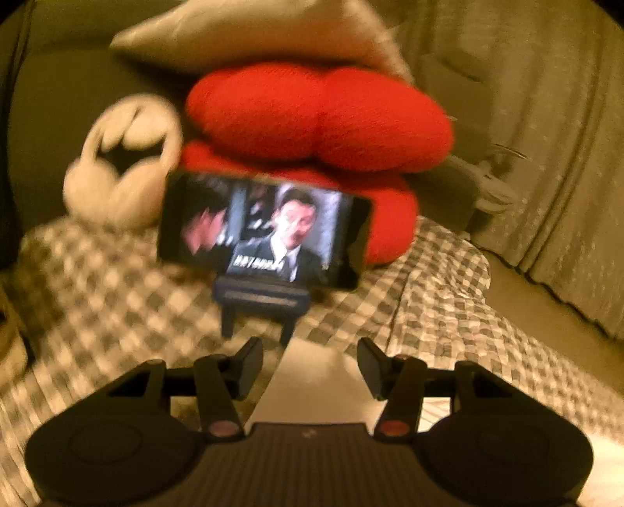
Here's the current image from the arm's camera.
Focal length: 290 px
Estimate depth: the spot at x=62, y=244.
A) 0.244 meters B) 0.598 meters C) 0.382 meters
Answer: A)
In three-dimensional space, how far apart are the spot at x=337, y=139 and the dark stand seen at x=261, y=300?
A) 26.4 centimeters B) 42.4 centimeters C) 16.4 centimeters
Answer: C)
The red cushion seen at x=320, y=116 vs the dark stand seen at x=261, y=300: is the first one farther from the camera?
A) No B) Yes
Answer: B)
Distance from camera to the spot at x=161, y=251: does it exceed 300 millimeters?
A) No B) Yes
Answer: A)
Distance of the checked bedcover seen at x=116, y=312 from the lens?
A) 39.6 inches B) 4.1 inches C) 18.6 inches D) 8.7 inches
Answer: D)
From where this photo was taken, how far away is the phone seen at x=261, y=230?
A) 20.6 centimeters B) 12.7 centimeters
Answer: A)
